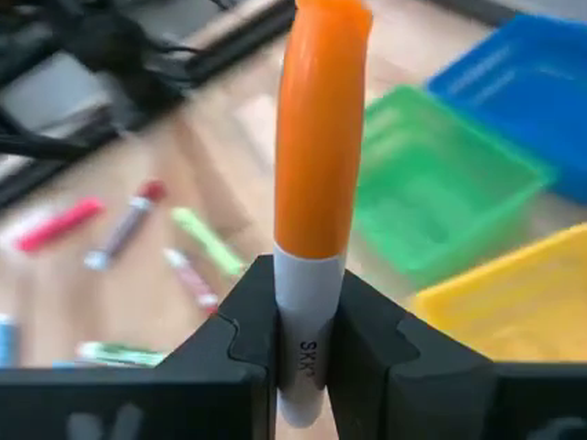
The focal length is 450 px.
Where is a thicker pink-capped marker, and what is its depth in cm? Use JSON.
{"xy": [99, 258], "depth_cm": 47.1}
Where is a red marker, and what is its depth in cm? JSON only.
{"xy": [65, 221], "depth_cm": 55.1}
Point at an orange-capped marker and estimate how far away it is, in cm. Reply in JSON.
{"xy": [320, 131], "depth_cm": 6.1}
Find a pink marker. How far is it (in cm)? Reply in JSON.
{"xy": [206, 297], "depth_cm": 38.6}
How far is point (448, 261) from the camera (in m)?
0.28
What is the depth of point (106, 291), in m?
0.46
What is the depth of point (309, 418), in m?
0.09
